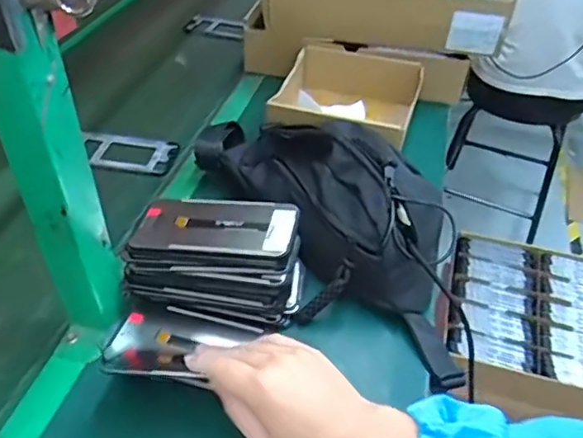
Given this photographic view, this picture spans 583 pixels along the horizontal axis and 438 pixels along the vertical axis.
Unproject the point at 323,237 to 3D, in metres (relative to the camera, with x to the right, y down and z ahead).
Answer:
(0.032, 0.019, 0.565)

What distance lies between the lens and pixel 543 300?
1.173m

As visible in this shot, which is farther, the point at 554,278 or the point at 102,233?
the point at 554,278

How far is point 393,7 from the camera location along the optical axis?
81.5 cm

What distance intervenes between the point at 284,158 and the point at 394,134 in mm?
149

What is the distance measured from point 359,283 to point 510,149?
5.249ft

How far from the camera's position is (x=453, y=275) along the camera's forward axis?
120.8 centimetres

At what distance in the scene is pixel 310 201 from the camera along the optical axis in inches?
22.98

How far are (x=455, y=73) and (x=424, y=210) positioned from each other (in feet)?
1.246

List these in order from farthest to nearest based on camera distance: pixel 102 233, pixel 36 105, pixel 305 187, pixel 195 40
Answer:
pixel 195 40 > pixel 305 187 > pixel 102 233 > pixel 36 105

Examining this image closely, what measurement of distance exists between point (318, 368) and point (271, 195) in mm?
251

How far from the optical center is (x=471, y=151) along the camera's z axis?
2.011m

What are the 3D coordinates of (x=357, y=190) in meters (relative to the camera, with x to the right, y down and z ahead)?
(0.067, -0.029, 0.560)

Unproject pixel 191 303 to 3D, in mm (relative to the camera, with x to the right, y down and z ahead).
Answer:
(-99, 83, 546)

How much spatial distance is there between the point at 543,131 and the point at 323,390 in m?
1.688

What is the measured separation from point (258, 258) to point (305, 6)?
0.494 metres

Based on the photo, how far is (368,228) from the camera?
0.541 meters

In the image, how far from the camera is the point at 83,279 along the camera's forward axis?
48.5cm

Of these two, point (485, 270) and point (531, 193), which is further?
point (531, 193)

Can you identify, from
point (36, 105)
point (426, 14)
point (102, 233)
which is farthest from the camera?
point (426, 14)

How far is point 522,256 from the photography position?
4.106ft

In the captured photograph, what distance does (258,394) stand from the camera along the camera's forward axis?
38.8cm

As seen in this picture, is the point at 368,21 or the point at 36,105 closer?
the point at 36,105
